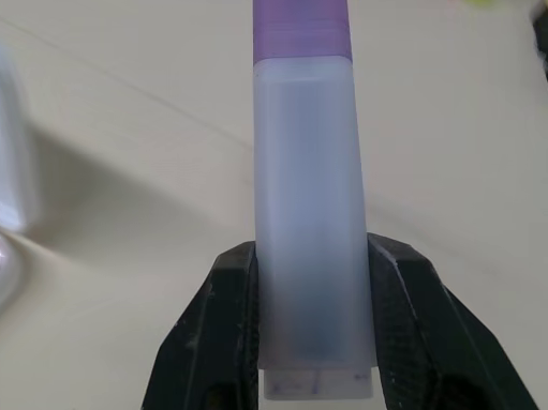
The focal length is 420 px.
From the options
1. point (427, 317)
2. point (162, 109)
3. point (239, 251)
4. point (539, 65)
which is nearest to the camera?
point (427, 317)

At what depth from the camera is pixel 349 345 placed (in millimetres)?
84

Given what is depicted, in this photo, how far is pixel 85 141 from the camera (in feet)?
0.761

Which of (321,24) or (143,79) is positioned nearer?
(321,24)

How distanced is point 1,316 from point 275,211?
0.503 feet

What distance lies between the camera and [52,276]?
0.190m

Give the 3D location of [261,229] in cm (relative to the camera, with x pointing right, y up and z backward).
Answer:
(-0.3, -0.5, -9.0)

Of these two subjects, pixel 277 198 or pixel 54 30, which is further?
pixel 54 30

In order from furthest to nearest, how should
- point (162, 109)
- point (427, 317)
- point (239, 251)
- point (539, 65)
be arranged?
point (539, 65), point (162, 109), point (239, 251), point (427, 317)

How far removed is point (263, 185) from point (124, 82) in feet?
0.688

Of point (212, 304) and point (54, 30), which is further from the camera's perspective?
point (54, 30)

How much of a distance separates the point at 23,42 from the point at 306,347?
28.1cm

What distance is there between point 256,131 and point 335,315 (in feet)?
0.144

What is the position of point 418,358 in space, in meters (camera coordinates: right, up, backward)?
(0.021, -0.023, -0.062)

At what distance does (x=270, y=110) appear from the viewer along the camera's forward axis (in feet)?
0.314

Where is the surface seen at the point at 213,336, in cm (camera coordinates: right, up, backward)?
(-0.9, -2.0, -6.4)

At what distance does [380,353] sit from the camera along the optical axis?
8.1cm

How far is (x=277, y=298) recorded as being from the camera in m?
0.086

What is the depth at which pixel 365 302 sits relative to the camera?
8.5 centimetres

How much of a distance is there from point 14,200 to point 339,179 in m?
0.152

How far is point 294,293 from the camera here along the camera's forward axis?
8.5cm

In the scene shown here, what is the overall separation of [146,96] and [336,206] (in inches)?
8.21

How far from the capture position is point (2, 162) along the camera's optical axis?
0.537ft
